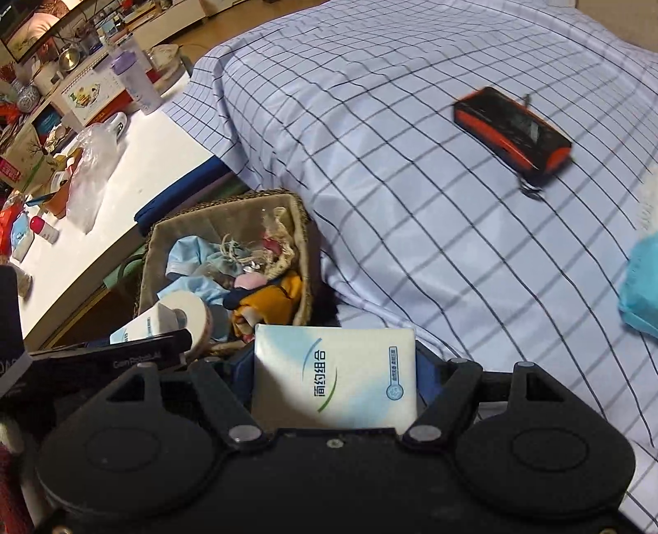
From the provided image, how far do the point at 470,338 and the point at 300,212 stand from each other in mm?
222

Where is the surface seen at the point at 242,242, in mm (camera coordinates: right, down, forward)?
(-132, -42, 412)

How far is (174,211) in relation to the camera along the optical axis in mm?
453

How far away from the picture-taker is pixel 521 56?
306 millimetres

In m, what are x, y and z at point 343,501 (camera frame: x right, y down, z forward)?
(0.001, 0.037, 0.039)

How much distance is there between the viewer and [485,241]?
0.743 ft

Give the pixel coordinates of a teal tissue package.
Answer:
[642,288]

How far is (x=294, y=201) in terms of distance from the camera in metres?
0.344

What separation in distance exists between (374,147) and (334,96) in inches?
3.93

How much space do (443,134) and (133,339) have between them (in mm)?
338

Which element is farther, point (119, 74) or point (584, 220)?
point (119, 74)

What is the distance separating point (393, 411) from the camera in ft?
0.346

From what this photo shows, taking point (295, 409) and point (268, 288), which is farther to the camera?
point (268, 288)

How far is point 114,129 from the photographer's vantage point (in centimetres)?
53.8

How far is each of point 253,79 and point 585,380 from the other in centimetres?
55.3

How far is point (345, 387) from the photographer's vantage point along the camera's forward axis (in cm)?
10.9

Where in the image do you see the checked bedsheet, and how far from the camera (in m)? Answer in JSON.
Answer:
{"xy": [411, 185], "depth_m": 0.258}

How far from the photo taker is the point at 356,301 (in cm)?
27.6

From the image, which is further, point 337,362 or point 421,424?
point 337,362
